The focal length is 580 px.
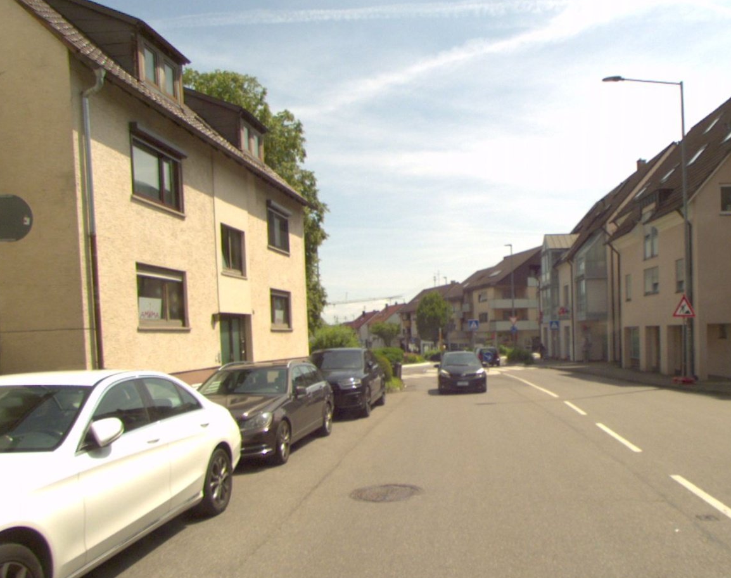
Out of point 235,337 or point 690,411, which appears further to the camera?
point 235,337

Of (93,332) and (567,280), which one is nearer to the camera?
(93,332)

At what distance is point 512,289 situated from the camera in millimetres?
74125

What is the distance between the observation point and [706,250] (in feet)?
68.3

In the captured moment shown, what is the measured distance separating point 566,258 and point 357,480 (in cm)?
3794

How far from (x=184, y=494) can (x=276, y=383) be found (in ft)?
15.9

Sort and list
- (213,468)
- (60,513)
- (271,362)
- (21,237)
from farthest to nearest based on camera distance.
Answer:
1. (271,362)
2. (21,237)
3. (213,468)
4. (60,513)

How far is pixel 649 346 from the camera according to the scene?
26.1 m

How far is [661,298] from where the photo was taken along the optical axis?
24308 mm

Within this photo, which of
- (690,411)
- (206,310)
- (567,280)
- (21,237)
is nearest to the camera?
(21,237)

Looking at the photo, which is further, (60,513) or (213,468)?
(213,468)

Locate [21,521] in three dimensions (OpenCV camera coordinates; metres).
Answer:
(-1.80, 1.26, 3.29)

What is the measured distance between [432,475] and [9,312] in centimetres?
857

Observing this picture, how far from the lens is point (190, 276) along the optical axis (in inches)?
593

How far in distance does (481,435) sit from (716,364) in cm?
1740

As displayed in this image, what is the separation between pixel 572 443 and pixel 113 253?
372 inches

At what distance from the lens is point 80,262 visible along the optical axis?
1142 cm

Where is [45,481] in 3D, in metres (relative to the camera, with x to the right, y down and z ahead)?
(-1.85, 1.16, 3.65)

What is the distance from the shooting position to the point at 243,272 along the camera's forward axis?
711 inches

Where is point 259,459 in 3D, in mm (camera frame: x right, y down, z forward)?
(-1320, 2246, 7648)

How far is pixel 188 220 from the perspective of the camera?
15188 millimetres

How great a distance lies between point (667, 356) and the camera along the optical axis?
2360 centimetres

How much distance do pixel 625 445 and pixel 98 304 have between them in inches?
389
